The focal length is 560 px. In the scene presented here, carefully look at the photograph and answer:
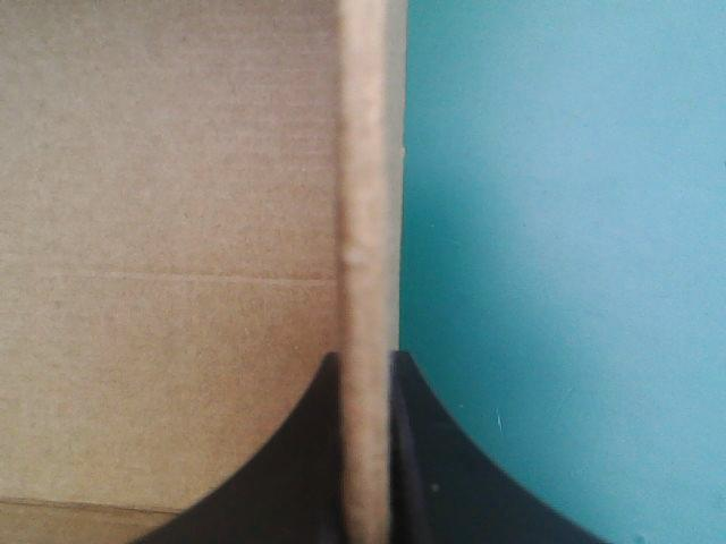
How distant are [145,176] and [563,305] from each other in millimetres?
201

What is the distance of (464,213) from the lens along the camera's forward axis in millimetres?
289

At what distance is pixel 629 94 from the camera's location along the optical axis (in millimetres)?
272

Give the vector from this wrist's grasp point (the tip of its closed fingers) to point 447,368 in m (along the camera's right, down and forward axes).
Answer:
(0.042, 0.030, 0.162)

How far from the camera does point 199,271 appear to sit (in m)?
0.161

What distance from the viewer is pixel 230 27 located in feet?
0.496

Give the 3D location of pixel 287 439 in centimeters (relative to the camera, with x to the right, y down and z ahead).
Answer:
(-1.1, 2.9, 8.4)

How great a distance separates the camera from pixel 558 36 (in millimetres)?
284

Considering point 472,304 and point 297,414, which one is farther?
point 472,304

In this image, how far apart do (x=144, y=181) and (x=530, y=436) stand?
212mm

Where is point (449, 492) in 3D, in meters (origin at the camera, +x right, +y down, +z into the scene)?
(0.011, 0.031, 0.071)

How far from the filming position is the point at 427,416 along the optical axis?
92 mm

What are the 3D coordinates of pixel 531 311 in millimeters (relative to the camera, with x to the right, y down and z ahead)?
(83, 32, 276)

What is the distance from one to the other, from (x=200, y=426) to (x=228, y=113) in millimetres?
93

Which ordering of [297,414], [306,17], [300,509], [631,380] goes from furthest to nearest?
[631,380] > [306,17] > [297,414] > [300,509]

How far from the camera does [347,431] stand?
3.46 inches

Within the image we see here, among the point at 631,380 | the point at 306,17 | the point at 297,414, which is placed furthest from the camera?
the point at 631,380

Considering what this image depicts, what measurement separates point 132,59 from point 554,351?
22.0cm

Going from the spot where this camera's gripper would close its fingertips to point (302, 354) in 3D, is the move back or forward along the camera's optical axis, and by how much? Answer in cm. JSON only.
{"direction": "forward", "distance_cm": 4.3}

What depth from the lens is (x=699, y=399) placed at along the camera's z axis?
0.831 ft

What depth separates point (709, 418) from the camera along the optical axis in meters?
0.252

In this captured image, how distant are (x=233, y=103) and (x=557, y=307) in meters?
0.189

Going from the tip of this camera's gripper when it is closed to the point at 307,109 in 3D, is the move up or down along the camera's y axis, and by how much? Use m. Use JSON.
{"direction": "up", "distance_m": 0.070}

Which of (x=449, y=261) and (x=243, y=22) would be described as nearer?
(x=243, y=22)

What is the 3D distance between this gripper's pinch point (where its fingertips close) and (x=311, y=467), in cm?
4.7

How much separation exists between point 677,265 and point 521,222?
0.072m

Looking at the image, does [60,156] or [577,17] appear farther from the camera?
[577,17]
